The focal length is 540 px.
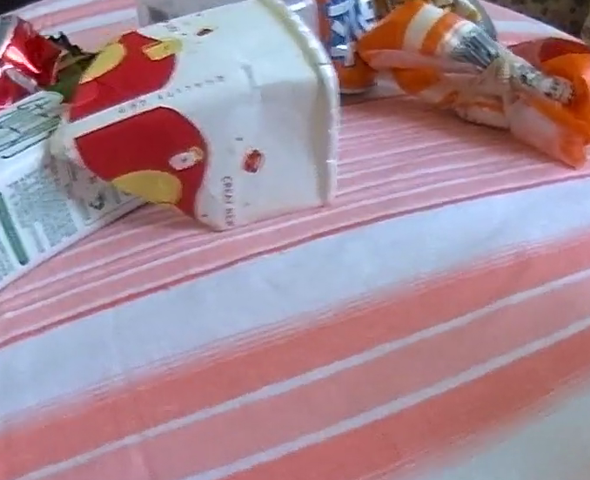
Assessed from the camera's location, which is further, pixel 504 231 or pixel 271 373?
pixel 504 231

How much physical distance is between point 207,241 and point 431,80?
12.4 centimetres

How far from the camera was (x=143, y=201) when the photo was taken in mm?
195

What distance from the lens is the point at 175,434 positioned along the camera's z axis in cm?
12.8

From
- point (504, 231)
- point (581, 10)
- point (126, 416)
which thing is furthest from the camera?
point (581, 10)

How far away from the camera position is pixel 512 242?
187 mm

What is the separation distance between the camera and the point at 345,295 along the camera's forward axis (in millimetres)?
164

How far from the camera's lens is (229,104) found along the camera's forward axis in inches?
6.33

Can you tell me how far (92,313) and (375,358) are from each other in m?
0.09

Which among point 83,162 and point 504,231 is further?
point 504,231

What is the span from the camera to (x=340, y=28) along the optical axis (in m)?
0.21

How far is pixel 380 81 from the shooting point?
275 millimetres

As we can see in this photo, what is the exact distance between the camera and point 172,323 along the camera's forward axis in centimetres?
15.5

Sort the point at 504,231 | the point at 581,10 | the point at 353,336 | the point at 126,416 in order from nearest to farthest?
the point at 126,416, the point at 353,336, the point at 504,231, the point at 581,10

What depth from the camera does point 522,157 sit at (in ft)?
0.76

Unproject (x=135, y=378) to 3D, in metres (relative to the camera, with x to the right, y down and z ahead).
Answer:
(-0.044, 0.037, 0.140)

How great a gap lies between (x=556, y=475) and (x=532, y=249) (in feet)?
0.29

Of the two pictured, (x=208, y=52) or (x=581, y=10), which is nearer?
(x=208, y=52)

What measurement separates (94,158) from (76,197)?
0.088ft

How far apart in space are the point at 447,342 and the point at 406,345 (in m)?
0.01

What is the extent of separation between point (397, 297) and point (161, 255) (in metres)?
0.08

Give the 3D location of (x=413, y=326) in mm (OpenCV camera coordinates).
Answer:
(36, 25, 156)

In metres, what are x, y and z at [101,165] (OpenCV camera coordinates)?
(-0.059, -0.025, 0.158)
